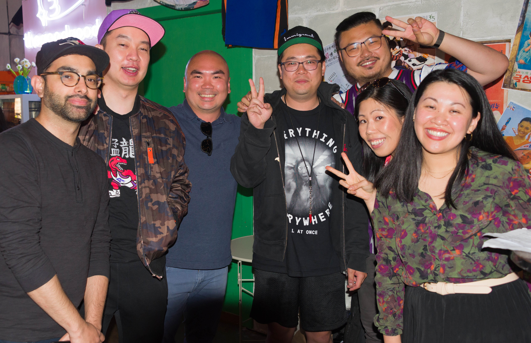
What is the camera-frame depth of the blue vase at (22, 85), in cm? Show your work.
Edge pixels: (13, 86), (32, 86)
Real span across the line of sight ≈ 25.1 cm
Span in pixels = 32 − 13 = 19 px
Focal length ≈ 360 px
Depth = focal length × real span ÷ span in pixels = 360 × 25.1 ÷ 19 = 475.6 cm
